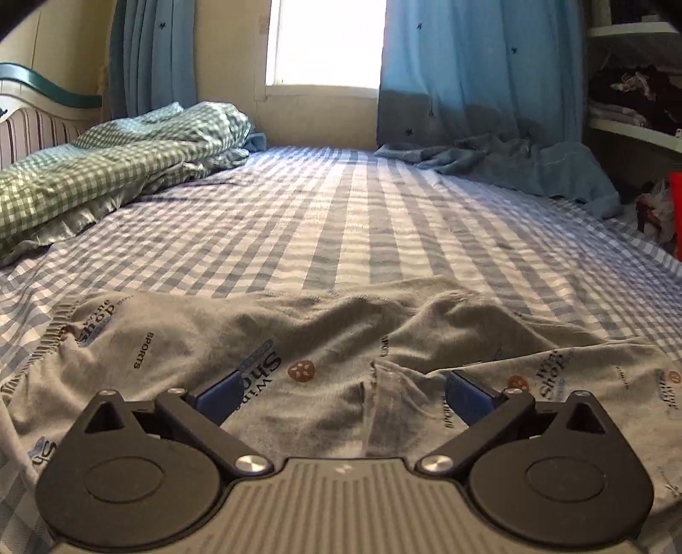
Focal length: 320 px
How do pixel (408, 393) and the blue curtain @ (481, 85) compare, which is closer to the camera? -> Pixel (408, 393)
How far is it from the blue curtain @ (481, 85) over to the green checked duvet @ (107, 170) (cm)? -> 136.9 cm
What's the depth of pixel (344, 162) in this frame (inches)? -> 36.3 in
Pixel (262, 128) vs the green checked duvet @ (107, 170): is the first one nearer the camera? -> No
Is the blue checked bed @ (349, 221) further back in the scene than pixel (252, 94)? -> No
